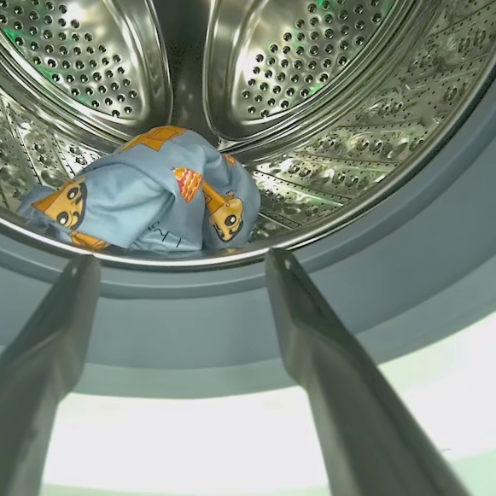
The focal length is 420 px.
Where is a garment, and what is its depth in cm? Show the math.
Location: (162, 196)
Endpoints: (136, 249), (142, 135)
Size in pixels = √((142 − 136)² + (249 − 135)²) = 114 px
Actual size ≈ 7.2 cm
Distance from the camera = focal length × actual size / size in pixels = 420 × 7.2 / 114 = 26.5 cm
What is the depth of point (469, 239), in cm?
15.2
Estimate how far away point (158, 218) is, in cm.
25.7
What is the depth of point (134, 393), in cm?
19.4
